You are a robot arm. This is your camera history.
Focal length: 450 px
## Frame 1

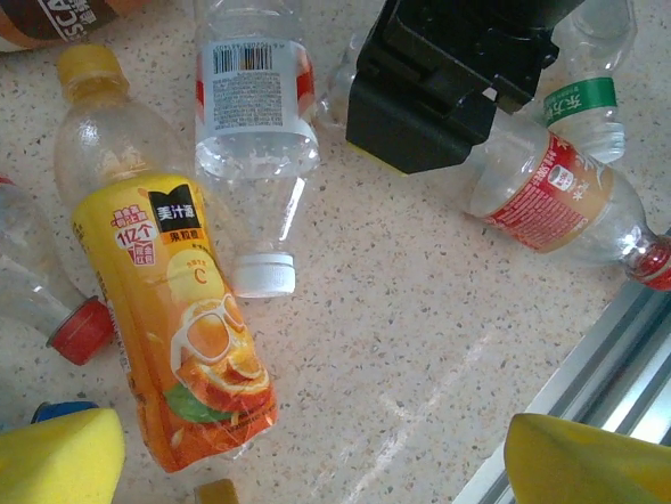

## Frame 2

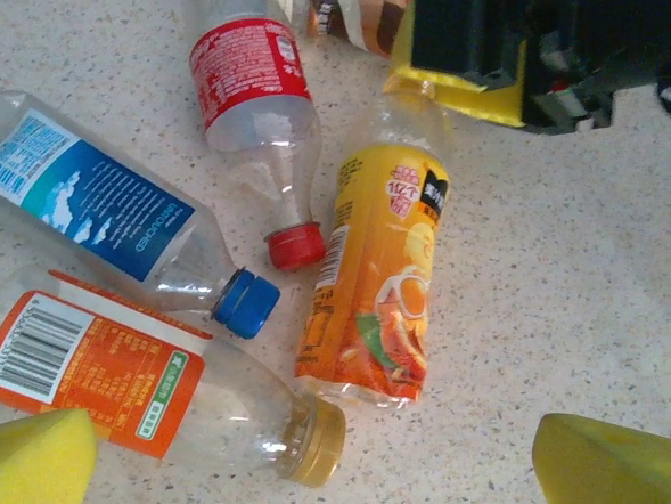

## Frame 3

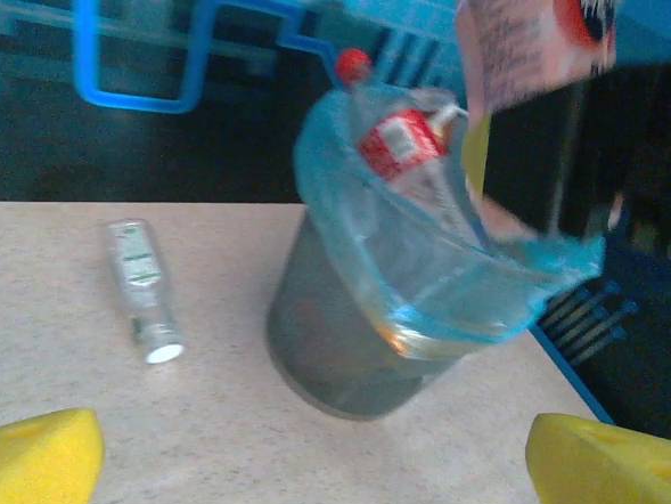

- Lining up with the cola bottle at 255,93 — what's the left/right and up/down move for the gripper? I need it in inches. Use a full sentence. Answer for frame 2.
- The planar move that aligns the end effector with the cola bottle at 255,93 is 1.2 inches to the left and 2.1 inches up.
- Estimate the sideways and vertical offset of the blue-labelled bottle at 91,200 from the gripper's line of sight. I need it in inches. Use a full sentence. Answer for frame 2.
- To aim the arm at the blue-labelled bottle at 91,200, jog it 3.8 inches to the left and 0.6 inches up.
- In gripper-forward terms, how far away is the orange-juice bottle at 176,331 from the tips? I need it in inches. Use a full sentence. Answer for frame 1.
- Along where the gripper points, the separation between its tips and the orange-juice bottle at 176,331 is 3.4 inches.
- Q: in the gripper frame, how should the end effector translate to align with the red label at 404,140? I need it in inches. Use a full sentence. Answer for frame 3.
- Before approaching the red label at 404,140, the arm must first move 2.8 inches to the right and 0.2 inches up.
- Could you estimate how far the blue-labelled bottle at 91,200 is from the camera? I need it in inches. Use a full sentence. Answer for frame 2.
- The camera's distance to the blue-labelled bottle at 91,200 comes out to 7.5 inches.
